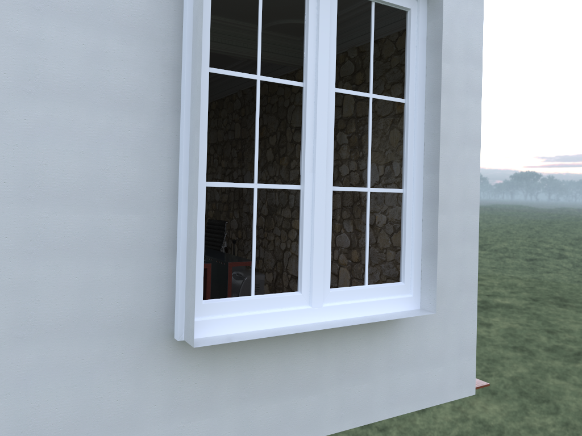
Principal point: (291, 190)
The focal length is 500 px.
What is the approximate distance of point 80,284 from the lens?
7.22ft

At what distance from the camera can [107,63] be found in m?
2.25

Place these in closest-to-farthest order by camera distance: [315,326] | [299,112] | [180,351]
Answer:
[180,351], [315,326], [299,112]

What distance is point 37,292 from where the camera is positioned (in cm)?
211

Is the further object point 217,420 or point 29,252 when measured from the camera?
point 217,420

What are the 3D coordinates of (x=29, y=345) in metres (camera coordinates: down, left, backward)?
(0.65, 1.09, -2.10)

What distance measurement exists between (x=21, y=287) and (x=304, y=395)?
62.1 inches

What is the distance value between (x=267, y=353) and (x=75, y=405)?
37.5 inches

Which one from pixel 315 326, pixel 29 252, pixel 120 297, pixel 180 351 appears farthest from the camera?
pixel 315 326

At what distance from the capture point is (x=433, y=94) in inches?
119

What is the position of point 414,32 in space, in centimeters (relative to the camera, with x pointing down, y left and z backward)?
(-96, -75, -306)

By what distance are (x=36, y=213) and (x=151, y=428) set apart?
113cm

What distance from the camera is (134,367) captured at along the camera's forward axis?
2.32 meters

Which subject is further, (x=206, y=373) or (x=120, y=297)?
(x=206, y=373)

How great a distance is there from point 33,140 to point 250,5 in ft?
9.06

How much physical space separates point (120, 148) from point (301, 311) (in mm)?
1223

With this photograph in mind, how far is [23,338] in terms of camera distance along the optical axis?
209cm

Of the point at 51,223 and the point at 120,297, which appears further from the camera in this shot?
the point at 120,297

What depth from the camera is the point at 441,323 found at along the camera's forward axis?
337 centimetres

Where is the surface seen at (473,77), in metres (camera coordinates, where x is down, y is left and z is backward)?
(-0.79, -1.28, -3.52)

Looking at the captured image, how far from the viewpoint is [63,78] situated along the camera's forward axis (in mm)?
2164

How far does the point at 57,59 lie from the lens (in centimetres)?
215

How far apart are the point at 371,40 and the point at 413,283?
57.8 inches
